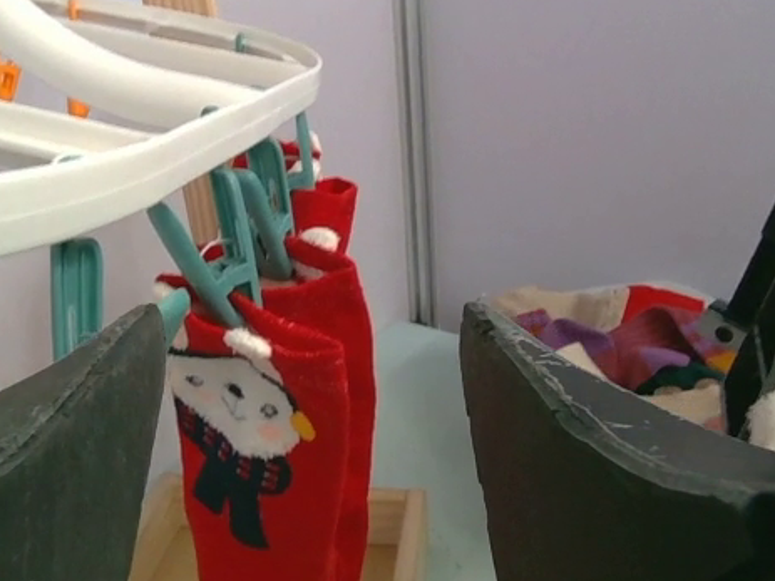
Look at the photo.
**One statement says the teal clip located at (x=82, y=308) is right of the image centre; another says it is left. Which should be accepted, the second or the first?
A) the first B) the second**
B) the second

**If one sentence says the teal clip located at (x=82, y=308) is not left of centre and another says the teal clip located at (x=82, y=308) is not right of centre, which sentence is wrong, the first or the second?
A) the second B) the first**
B) the first

